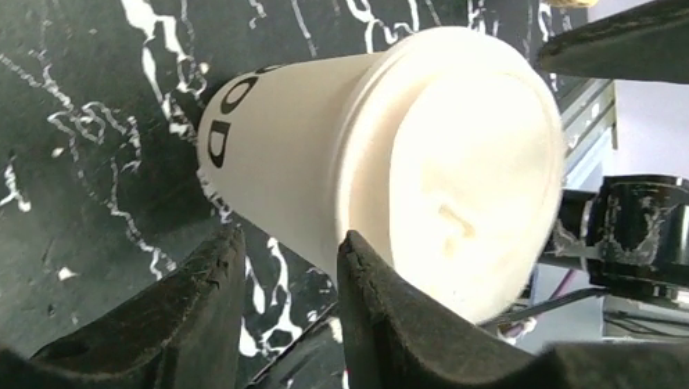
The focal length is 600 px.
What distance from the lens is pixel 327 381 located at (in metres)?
0.34

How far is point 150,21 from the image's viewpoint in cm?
22.2

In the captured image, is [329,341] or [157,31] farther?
[329,341]

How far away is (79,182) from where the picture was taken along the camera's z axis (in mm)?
205

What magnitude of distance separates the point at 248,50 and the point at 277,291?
11.6 centimetres

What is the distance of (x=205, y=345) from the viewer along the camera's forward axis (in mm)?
90

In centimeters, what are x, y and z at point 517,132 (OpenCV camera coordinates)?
(5.2, -1.9, 18.6)

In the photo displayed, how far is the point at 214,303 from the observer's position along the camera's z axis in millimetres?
99

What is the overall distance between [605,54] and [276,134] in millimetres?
102

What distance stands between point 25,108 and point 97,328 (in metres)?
0.14

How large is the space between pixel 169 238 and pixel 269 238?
0.06m

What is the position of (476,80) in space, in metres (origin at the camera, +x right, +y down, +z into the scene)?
(0.038, -0.033, 0.177)

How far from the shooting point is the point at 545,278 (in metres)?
0.59

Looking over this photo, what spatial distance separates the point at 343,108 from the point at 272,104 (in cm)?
4.2

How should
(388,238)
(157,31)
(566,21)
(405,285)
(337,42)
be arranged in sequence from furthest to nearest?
(566,21) > (337,42) > (157,31) > (388,238) > (405,285)

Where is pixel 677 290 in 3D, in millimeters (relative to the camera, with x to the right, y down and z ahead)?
(221, 63, 418)

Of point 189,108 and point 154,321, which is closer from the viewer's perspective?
point 154,321

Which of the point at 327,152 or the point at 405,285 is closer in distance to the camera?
the point at 405,285

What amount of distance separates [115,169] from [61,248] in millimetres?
34

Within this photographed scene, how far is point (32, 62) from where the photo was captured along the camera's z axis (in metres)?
0.19

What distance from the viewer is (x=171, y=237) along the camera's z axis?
0.787 feet

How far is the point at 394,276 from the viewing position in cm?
11.0

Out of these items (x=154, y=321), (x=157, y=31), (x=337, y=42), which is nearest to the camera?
(x=154, y=321)
